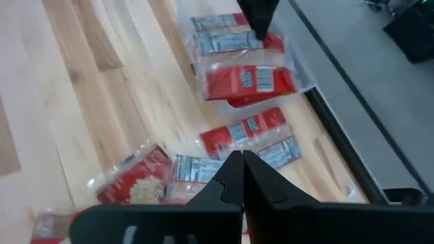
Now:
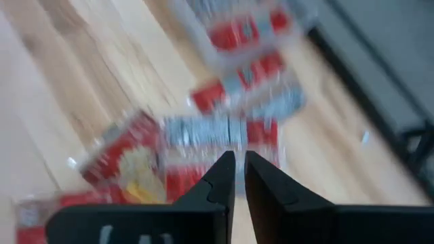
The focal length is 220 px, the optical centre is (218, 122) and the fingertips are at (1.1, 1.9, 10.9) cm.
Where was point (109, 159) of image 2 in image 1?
[122, 184]
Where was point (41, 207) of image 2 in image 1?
[57, 220]
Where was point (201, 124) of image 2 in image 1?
[207, 164]
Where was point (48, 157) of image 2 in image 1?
[70, 175]
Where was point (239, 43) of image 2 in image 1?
[247, 99]
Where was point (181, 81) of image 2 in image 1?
[194, 124]
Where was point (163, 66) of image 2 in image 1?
[181, 109]
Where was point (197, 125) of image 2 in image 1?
[204, 163]
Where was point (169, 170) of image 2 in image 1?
[174, 201]
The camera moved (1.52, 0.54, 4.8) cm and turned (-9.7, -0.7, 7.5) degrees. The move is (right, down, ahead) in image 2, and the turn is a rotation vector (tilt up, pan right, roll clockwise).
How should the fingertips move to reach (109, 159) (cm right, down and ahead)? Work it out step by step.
Same point in image 1: (122, 184)
Lens distortion: small
Without the rotation = (122, 184) rotated by (9.7, 0.7, -7.5) degrees = (135, 156)
Shift in x = 135 - 109 = 26 px
Pixels from centre = 135 - 218 = -83 px
Depth = (focal length * move right - pixels from centre * move ahead) / shift = (220 * 1.52 - (-83) * 4.8) / 26 = (334.4 - (-398.4)) / 26 = 732.8 / 26 = 28.2 cm
Right of the camera = (x - centre x) * depth / focal length = (109 - 218) * 28.2 / 220 = -14.0 cm
Down from the camera = (y - centre y) * depth / focal length = (159 - 122) * 28.2 / 220 = 4.7 cm
Offset = (right, down, depth) - fingertips = (-14.0, 4.7, 28.2) - (1.1, 1.9, 10.9) = (-15.1, 2.8, 17.3) cm
Is that point where the fingertips would close? no
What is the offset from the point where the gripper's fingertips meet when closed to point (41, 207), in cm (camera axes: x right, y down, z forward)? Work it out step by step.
Same point in image 1: (57, 220)
Lens distortion: small
Without the rotation = (57, 220) rotated by (9.7, 0.7, -7.5) degrees = (82, 196)
Shift in x = 82 - 41 = 41 px
Pixels from centre = 82 - 218 = -136 px
Depth = (focal length * move right - pixels from centre * move ahead) / shift = (220 * 1.52 - (-136) * 4.8) / 41 = (334.4 - (-652.8)) / 41 = 987.2 / 41 = 24.1 cm
Right of the camera ~ -19.6 cm
Down from the camera ~ 9.4 cm
Offset = (right, down, depth) - fingertips = (-19.6, 9.4, 24.1) - (1.1, 1.9, 10.9) = (-20.7, 7.5, 13.2) cm
Is that point where the fingertips would close? no
